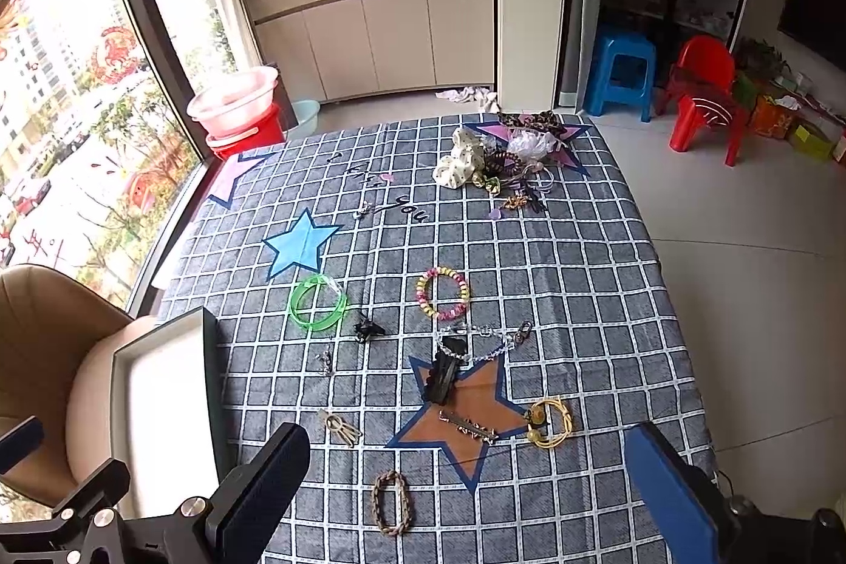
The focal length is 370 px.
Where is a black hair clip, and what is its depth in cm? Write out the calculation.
Position in the image: (443, 376)
Edges: (431, 402), (457, 337)
Size in pixels = sqrt((457 - 431)^2 + (402 - 337)^2) = 70 px
Physical size ≈ 7.9 cm
Distance from the camera = focal length * physical size / size in pixels = 370 * 7.9 / 70 = 41.8 cm
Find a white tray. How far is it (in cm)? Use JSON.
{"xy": [166, 408], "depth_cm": 37.9}
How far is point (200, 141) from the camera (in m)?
1.22
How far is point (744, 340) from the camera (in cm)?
100.2
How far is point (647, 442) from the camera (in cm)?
9.4
